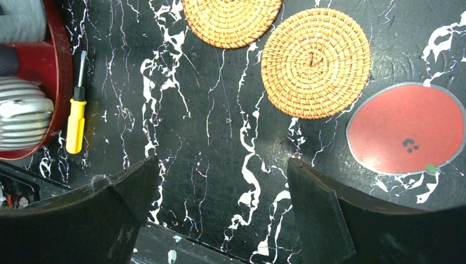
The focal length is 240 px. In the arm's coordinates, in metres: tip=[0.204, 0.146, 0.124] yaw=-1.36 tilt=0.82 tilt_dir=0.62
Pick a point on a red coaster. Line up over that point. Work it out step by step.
Red coaster: at (405, 129)
Going straight down, the gripper lands at: (265, 137)
Offset right in the picture ≈ 0.124 m
Offset up in the picture ≈ 0.014 m
Picture right, in the arm's axes = (cos(yaw), sin(yaw)) = (cos(-1.36), sin(-1.36)) = (0.209, -0.978)
Picture up, in the arm's axes = (-sin(yaw), cos(yaw)) = (0.978, 0.209)
Move = offset right * picture right + offset up * picture up = 0.124 * (0.209, -0.978) + 0.014 * (0.978, 0.209) = (0.040, -0.118) m
Target = tip + move = (0.204, 0.146) + (0.040, -0.118) = (0.244, 0.028) m
Distance to move = sqrt(0.040^2 + (-0.118)^2) = 0.125 m
Lined up to begin with (within 0.02 m)? 0.125 >= 0.02, so no
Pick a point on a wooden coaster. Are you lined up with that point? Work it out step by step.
Wooden coaster: at (316, 54)
Going straight down, the gripper lands at: (265, 137)
Offset right in the picture ≈ 0.048 m
Offset up in the picture ≈ 0.081 m
Picture right, in the arm's axes = (cos(yaw), sin(yaw)) = (cos(-1.36), sin(-1.36)) = (0.209, -0.978)
Picture up, in the arm's axes = (-sin(yaw), cos(yaw)) = (0.978, 0.209)
Move = offset right * picture right + offset up * picture up = 0.048 * (0.209, -0.978) + 0.081 * (0.978, 0.209) = (0.089, -0.030) m
Target = tip + move = (0.204, 0.146) + (0.089, -0.030) = (0.293, 0.116) m
Distance to move = sqrt(0.089^2 + (-0.030)^2) = 0.094 m
Lined up (within 0.02 m)? 0.094 >= 0.02, so no
